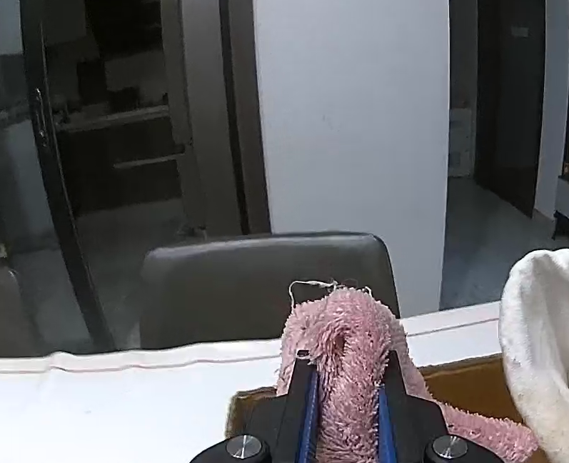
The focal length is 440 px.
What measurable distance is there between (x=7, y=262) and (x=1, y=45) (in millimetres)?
817

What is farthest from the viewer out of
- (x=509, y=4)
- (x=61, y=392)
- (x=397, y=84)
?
(x=509, y=4)

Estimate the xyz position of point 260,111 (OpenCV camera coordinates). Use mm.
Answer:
(-76, -347, 1247)

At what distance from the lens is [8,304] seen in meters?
0.60

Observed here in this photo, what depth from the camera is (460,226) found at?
2553 millimetres

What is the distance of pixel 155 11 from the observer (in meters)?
2.92

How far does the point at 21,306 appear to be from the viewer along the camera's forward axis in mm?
599

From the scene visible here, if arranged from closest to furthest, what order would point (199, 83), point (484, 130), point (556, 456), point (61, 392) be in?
point (556, 456), point (61, 392), point (199, 83), point (484, 130)

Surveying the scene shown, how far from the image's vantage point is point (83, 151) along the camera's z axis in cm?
312.1

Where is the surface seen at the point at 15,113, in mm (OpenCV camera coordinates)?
(-953, -412, 1291)

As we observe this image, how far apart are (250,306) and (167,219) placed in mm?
2545

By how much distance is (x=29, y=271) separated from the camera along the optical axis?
1.54 m

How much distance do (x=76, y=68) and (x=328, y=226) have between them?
2852 mm

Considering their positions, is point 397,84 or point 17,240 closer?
point 397,84

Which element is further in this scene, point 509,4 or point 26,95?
point 509,4

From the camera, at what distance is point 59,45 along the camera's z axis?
2990 mm

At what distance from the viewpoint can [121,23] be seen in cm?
295.7

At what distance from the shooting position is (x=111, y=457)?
39.9 cm

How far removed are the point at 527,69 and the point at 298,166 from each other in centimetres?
202.7

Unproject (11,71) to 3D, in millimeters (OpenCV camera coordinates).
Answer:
(-957, -552, 1232)

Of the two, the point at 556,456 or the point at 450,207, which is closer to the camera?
the point at 556,456

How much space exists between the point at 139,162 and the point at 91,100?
2.450 feet

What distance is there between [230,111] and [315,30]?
0.36 metres
